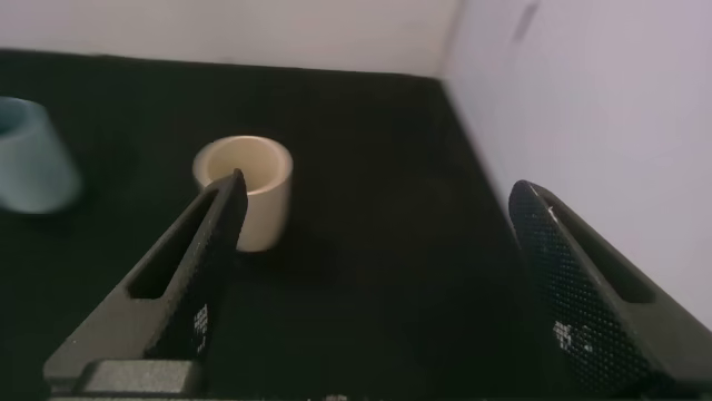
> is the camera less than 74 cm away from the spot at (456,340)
yes
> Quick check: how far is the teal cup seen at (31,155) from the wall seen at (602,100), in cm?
They're about 56.0 cm apart.
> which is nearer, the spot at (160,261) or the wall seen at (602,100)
the spot at (160,261)
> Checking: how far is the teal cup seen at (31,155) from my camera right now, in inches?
About 13.6 in from the camera.
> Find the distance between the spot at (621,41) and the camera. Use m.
I'd estimate 0.335 m.
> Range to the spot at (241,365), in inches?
Roughly 12.2 in.
